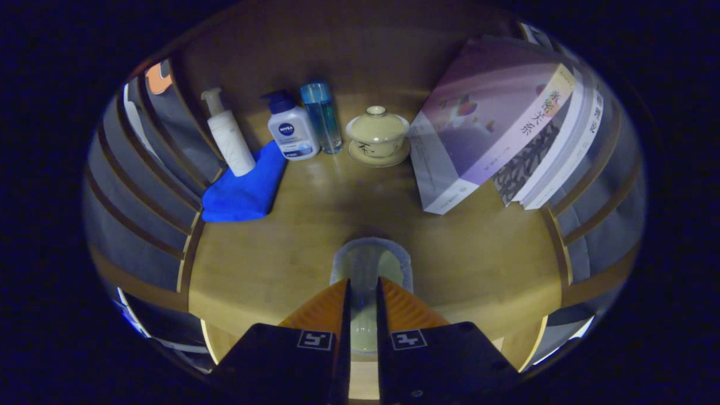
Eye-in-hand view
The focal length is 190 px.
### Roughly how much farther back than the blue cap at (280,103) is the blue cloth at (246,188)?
My estimate is 2 inches.

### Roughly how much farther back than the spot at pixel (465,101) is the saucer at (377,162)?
My estimate is 4 inches.

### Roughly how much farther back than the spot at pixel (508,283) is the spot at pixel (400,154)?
My estimate is 4 inches.

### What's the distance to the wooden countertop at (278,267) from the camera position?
The camera is 7 inches from the wooden countertop at (278,267).

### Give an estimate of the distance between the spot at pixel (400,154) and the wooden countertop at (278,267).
About 9 inches apart.

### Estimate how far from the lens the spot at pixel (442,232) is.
About 8 inches.

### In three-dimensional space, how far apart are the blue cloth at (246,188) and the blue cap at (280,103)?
Straight line: 6 inches.

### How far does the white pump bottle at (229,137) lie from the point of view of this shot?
9 inches from the camera.

